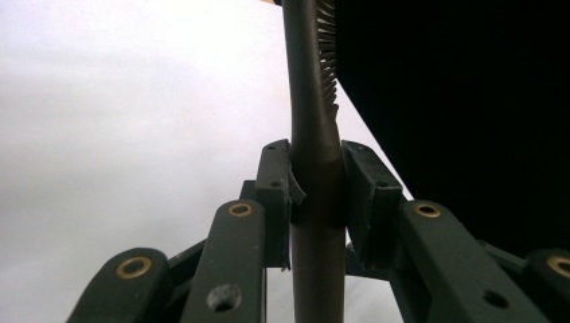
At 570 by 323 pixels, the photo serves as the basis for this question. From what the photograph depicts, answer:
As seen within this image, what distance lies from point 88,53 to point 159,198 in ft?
0.36

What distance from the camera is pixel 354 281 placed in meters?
0.25

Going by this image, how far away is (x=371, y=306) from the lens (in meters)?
0.25

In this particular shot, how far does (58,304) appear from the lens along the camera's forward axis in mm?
125

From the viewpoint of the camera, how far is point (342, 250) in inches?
3.99

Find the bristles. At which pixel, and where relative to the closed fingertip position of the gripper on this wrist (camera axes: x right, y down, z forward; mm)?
(328, 61), offset (4, -34, -20)

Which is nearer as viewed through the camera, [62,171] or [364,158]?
[364,158]

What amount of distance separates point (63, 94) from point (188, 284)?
0.16 meters

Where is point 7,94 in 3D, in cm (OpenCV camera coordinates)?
(-14.4, -3.5, 15.0)

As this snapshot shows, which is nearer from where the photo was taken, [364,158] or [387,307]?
[364,158]

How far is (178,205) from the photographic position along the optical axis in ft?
0.60

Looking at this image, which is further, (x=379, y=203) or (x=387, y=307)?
(x=387, y=307)

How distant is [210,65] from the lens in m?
0.26

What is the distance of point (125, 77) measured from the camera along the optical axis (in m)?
0.20

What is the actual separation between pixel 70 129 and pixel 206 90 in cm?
10.7

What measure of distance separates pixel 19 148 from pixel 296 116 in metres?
0.14

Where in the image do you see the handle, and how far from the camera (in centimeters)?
[313,175], 9.3 centimeters

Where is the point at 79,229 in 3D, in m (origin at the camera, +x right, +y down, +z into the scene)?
(-0.101, 0.033, 0.143)

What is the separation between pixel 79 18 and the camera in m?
0.20
